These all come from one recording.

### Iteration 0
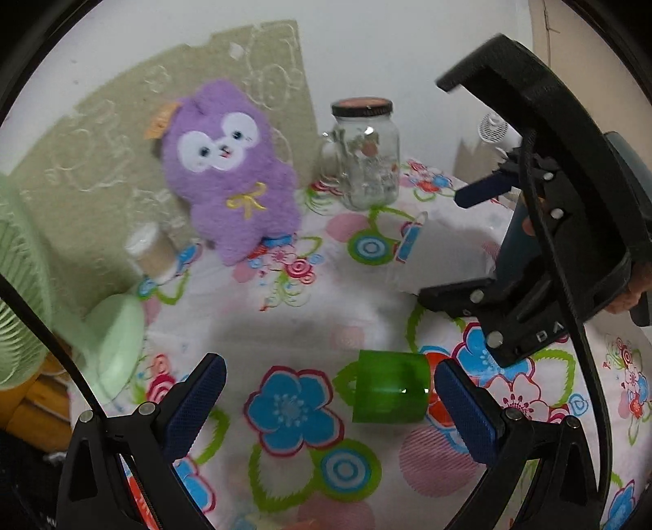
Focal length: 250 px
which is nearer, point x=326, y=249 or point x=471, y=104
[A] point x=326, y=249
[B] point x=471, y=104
A

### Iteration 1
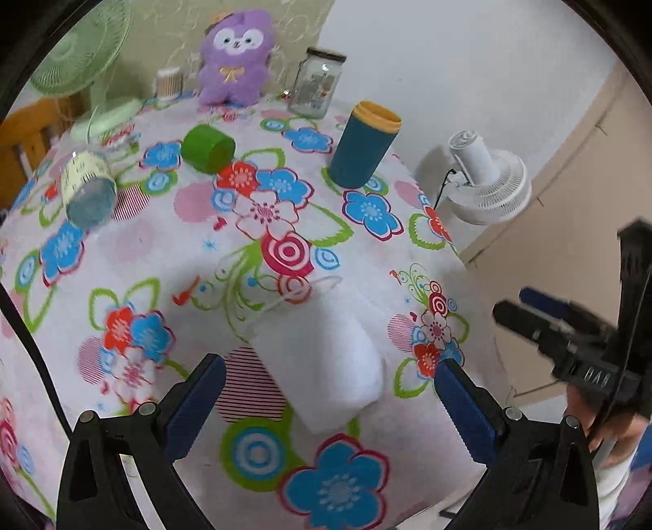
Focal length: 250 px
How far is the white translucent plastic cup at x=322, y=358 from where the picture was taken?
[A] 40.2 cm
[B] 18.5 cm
B
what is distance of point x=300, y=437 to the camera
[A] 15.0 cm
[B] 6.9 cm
A
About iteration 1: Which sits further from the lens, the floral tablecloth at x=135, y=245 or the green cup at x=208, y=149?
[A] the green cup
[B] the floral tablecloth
A
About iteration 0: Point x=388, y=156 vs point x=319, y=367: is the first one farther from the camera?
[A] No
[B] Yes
B
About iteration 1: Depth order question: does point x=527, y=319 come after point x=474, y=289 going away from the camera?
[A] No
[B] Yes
A
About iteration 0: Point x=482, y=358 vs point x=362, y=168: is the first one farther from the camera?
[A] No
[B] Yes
A
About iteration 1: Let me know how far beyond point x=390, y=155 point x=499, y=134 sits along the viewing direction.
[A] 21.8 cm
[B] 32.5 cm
A
